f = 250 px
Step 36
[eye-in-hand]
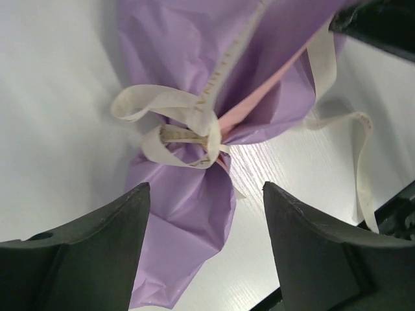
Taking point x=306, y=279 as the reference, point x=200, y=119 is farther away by 12 centimeters.
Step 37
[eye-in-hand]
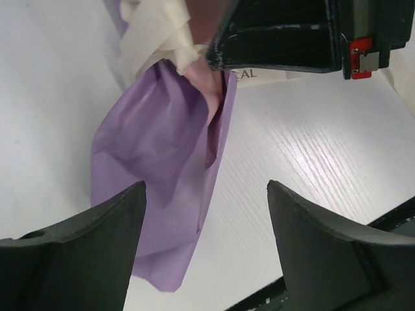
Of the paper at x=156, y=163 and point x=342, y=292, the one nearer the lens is point x=342, y=292.
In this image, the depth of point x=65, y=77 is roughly 27 centimeters.
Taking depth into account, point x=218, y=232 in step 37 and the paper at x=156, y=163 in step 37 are 11 centimeters apart.
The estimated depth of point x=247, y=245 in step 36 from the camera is 31 centimeters.
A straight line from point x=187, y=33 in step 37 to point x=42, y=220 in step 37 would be 26 centimeters long.
